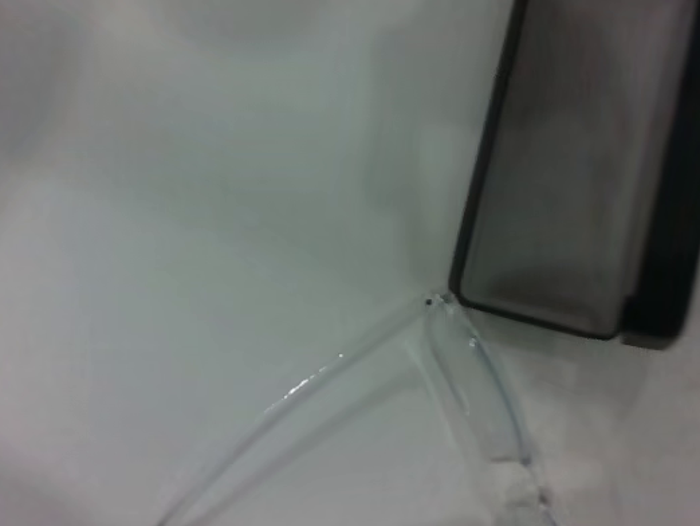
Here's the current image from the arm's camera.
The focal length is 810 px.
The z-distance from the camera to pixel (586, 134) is 32 centimetres.
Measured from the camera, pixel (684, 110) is 33 centimetres away.
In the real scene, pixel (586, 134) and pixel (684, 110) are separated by 4 centimetres, point to point.
